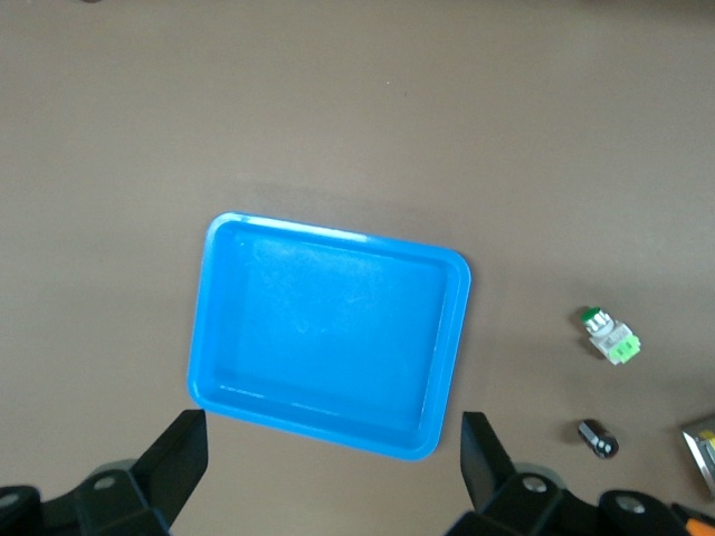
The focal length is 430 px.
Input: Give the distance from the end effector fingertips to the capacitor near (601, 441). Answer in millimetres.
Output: I estimate 442 millimetres.
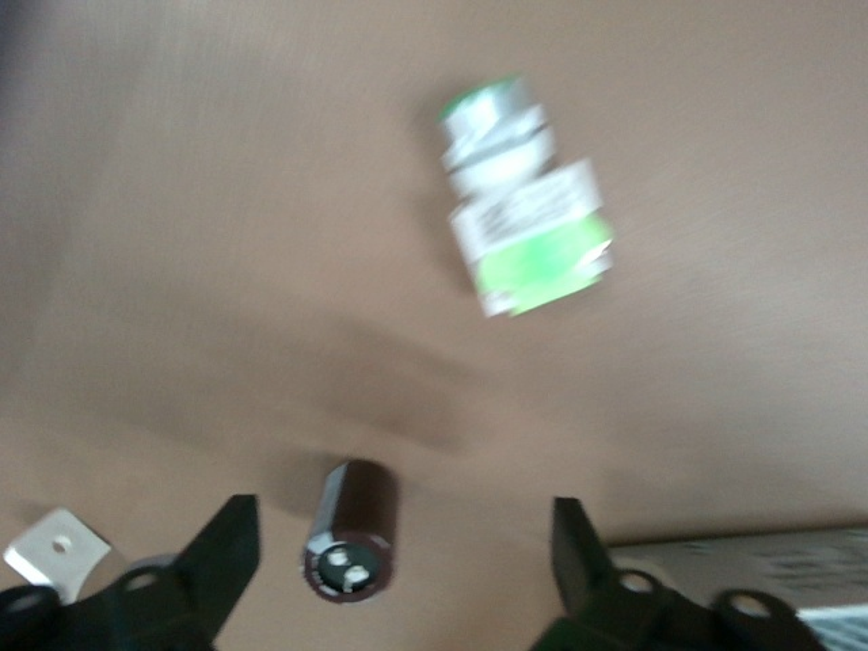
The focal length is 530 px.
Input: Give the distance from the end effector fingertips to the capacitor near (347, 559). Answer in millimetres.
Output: I estimate 20 millimetres.
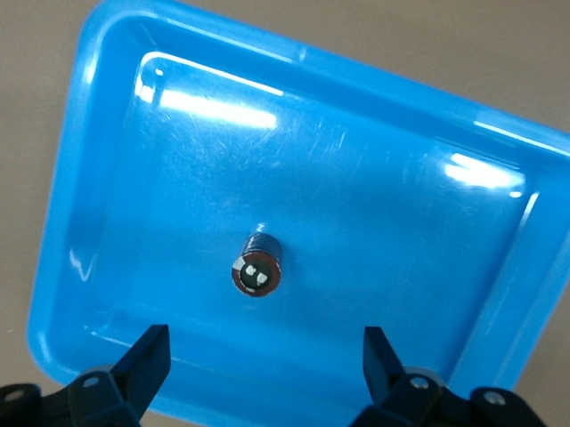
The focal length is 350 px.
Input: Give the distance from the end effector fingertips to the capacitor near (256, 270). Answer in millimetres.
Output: I estimate 57 millimetres.
